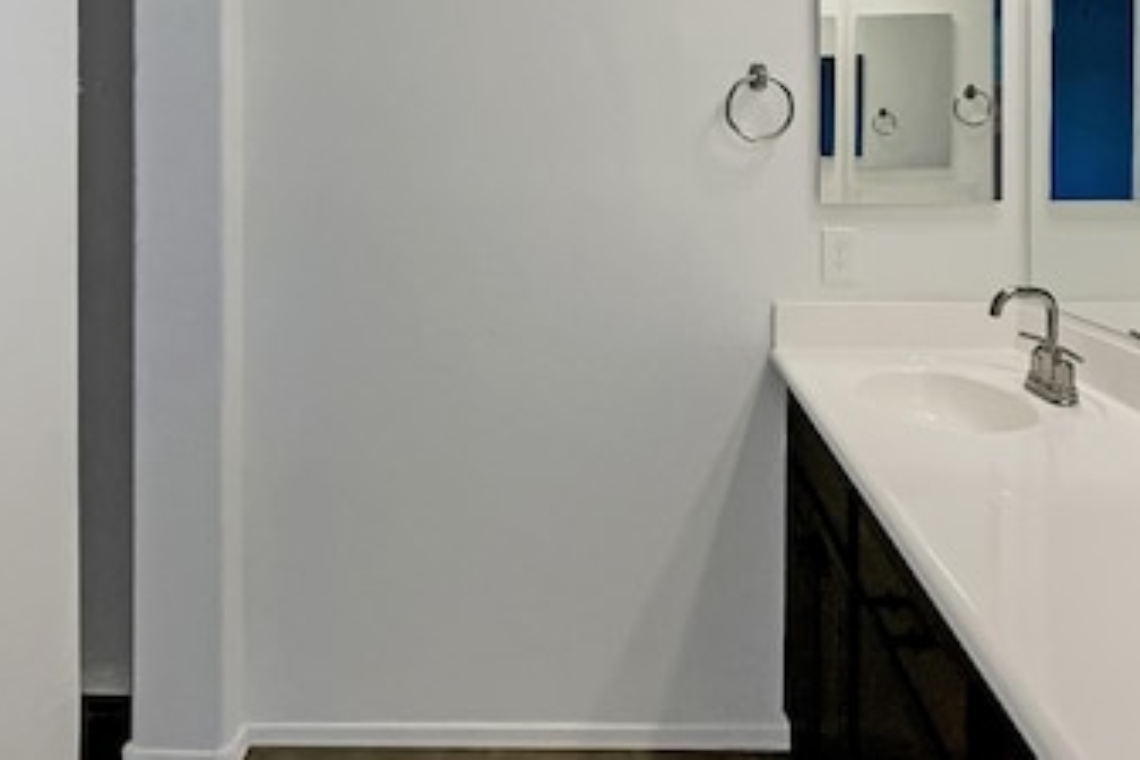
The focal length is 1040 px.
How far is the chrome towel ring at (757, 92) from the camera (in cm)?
226.4
